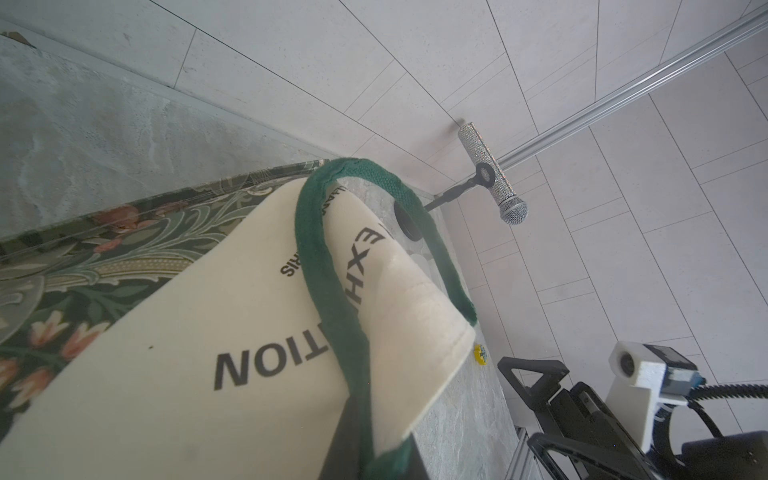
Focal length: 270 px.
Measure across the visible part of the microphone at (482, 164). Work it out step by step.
Physical span ≈ 23.5 cm
Edges: (459, 129), (521, 222)
Apparent span = √((521 - 459)² + (222 - 129)²) = 112 px
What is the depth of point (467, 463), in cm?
51.4
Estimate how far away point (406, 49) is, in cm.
40.0
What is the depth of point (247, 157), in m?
0.373
